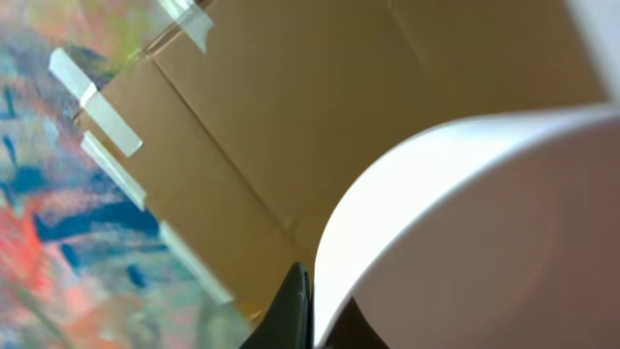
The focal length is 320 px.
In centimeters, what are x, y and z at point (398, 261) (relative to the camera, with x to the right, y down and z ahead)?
(3.5, 3.3, 11.9)

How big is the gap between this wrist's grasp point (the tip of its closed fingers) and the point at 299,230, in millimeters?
552

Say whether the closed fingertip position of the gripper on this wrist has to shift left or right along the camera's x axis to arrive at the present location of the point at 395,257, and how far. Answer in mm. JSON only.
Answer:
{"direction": "right", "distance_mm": 34}

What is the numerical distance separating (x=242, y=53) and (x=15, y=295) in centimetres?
80.7

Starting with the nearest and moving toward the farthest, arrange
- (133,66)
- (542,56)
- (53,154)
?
(542,56), (133,66), (53,154)

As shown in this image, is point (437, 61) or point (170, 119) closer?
point (437, 61)

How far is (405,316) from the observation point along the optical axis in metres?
0.122

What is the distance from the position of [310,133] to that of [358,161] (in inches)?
4.11

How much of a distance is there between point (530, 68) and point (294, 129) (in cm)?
41.4

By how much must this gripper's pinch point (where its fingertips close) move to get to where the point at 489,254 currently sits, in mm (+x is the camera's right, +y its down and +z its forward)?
(71, -3, 26)

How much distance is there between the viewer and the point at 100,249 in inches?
27.63

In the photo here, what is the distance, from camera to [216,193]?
2.082ft

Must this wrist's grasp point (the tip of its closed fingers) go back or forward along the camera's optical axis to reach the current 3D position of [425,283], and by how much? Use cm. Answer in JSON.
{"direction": "forward", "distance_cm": 2.7}

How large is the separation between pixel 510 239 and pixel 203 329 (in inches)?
30.71

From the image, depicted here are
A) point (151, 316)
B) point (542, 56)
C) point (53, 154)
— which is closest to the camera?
point (542, 56)

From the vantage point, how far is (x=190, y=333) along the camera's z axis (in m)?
0.748

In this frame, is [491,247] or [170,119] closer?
[491,247]

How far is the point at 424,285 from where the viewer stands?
0.122 m

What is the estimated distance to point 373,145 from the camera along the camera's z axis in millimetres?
578

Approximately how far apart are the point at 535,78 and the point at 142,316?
37.51 inches

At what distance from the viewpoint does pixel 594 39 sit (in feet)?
1.616

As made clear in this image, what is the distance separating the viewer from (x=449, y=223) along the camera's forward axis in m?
0.116

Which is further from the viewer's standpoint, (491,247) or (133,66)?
(133,66)

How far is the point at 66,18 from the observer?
0.567 m

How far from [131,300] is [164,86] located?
0.507 meters

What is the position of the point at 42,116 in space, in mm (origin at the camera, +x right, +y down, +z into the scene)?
(-531, -113, 623)

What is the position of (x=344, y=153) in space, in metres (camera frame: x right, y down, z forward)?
(0.069, -0.036, 0.587)
